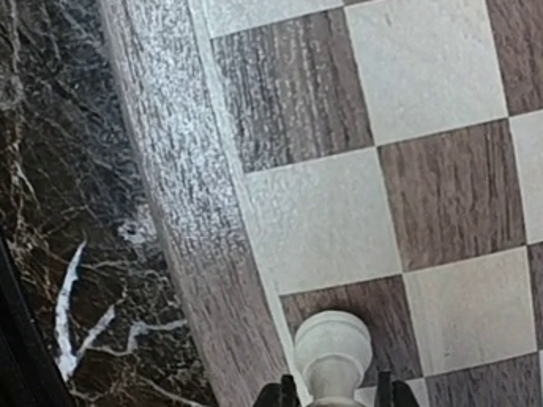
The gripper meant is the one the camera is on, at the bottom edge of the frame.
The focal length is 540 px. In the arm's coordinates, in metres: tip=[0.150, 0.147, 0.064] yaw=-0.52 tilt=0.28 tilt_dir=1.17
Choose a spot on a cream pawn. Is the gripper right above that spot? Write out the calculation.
Cream pawn: at (333, 382)
Where the gripper would land: (337, 347)
Error right in the picture ≈ 0.000 m
Error up in the picture ≈ 0.001 m
Picture right, in the arm's axes = (cos(yaw), sin(yaw)) = (cos(-0.52), sin(-0.52)) = (0.868, -0.497)
Picture up, in the arm's axes = (-sin(yaw), cos(yaw)) = (0.497, 0.868)
Move = error right × picture right + error up × picture up = 0.000 × (0.868, -0.497) + 0.001 × (0.497, 0.868) = (0.000, 0.001) m
Goal = tip + move = (0.150, 0.147) + (0.000, 0.001) = (0.150, 0.148) m
Distance to move = √(0.000² + 0.001²) = 0.001 m
Lined up (within 0.02 m)? 0.001 < 0.02, so yes
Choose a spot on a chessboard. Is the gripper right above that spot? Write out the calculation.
Chessboard: at (474, 35)
Where the gripper would land: (337, 347)
Error right in the picture ≈ 0.029 m
Error up in the picture ≈ 0.068 m
Picture right, in the arm's axes = (cos(yaw), sin(yaw)) = (cos(-0.52), sin(-0.52)) = (0.868, -0.497)
Picture up, in the arm's axes = (-sin(yaw), cos(yaw)) = (0.497, 0.868)
Move = error right × picture right + error up × picture up = 0.029 × (0.868, -0.497) + 0.068 × (0.497, 0.868) = (0.059, 0.045) m
Goal = tip + move = (0.150, 0.147) + (0.059, 0.045) = (0.209, 0.192) m
Distance to move = √(0.059² + 0.045²) = 0.074 m
Lined up (within 0.02 m)? 0.074 ≥ 0.02, so no
